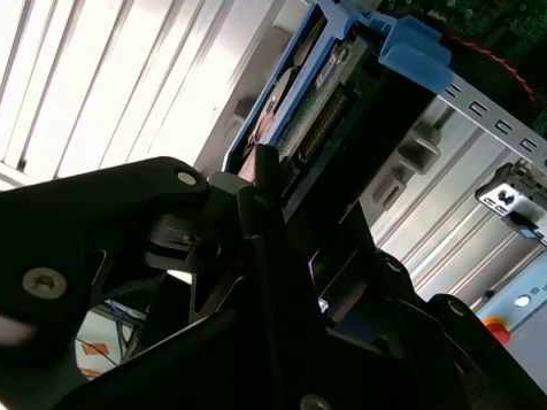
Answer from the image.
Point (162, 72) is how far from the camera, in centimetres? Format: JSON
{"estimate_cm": 45.6}

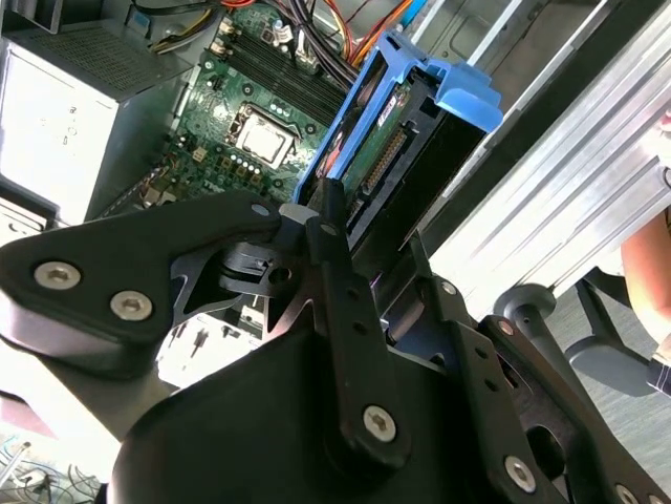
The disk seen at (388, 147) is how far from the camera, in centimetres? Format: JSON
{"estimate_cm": 13.2}

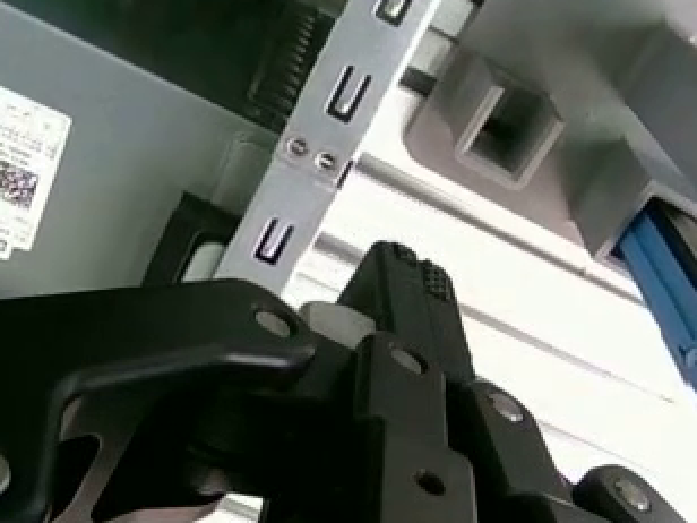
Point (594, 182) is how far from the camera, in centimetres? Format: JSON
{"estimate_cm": 37.2}

